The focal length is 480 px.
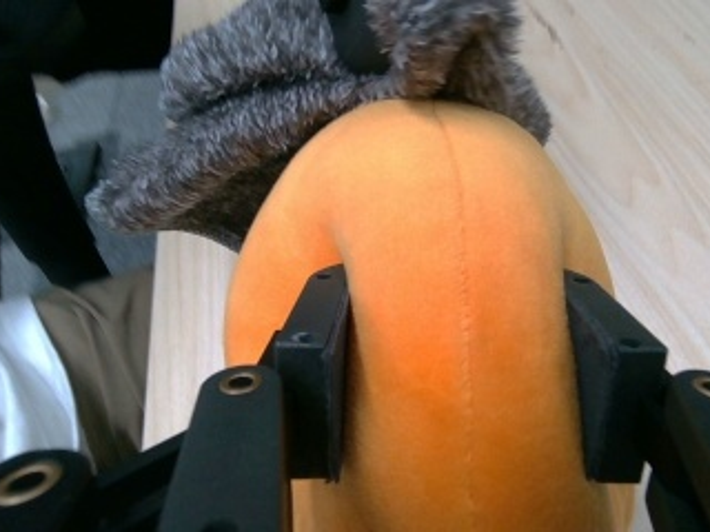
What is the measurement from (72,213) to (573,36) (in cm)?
45.5

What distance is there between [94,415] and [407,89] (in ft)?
0.941

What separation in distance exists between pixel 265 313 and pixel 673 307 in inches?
7.02

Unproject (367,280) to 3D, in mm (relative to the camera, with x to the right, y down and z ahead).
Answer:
(2, 2, 83)

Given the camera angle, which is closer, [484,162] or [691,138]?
[484,162]

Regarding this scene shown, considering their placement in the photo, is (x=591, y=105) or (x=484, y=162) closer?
(x=484, y=162)

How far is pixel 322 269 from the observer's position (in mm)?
99

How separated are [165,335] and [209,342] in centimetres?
2.2

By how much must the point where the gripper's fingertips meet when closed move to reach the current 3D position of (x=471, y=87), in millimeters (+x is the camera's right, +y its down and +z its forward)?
(9, -50, 5)

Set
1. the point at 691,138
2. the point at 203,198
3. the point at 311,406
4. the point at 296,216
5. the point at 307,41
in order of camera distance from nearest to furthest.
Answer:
the point at 311,406
the point at 296,216
the point at 307,41
the point at 203,198
the point at 691,138

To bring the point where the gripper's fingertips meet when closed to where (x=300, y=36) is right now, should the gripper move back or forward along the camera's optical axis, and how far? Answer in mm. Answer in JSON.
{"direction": "forward", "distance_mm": 20}

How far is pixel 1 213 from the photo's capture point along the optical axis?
17.70 inches

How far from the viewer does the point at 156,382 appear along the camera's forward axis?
0.213 metres

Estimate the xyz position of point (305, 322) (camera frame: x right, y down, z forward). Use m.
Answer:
(-0.008, 0.009, 0.077)

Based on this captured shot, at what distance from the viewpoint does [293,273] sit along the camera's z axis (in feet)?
0.341

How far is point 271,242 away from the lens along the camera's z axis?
0.109 meters

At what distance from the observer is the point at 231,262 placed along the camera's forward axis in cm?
24.5

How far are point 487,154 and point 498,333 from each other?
3.3 centimetres

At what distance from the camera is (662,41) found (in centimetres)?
29.9

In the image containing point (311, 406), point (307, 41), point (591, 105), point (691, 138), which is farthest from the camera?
point (591, 105)

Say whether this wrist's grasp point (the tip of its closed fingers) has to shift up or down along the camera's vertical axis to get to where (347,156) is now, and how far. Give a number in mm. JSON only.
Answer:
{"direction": "up", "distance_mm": 28}

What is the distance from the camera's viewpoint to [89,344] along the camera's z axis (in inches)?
12.69

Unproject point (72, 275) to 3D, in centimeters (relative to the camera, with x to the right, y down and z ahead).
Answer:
(-28.6, 1.0, 51.7)

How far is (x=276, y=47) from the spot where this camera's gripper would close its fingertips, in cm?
8.0

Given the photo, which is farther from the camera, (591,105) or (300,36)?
(591,105)

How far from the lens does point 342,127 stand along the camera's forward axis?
0.102 m
